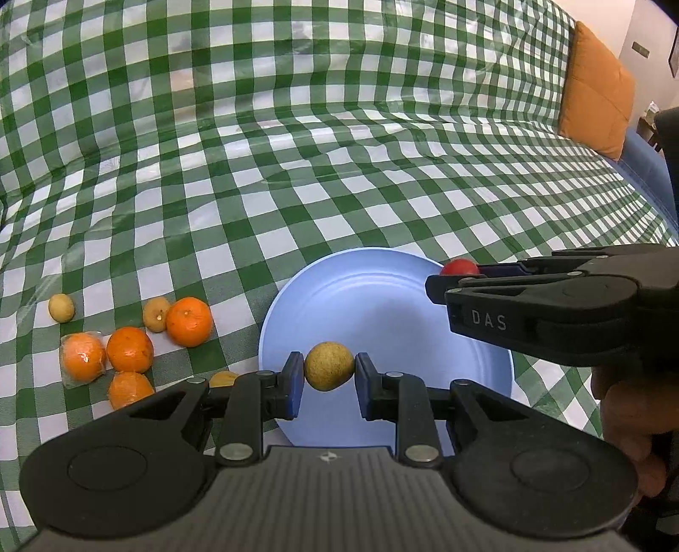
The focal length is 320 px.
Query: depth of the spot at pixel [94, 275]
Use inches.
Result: approximately 9.5 inches
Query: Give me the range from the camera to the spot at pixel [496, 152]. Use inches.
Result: approximately 20.0 inches
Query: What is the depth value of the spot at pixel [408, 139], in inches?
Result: approximately 17.3 inches
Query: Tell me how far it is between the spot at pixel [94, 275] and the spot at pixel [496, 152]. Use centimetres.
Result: approximately 65.4 centimetres
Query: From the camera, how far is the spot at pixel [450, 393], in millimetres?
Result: approximately 93 millimetres
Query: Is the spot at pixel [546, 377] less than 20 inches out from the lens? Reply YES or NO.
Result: YES
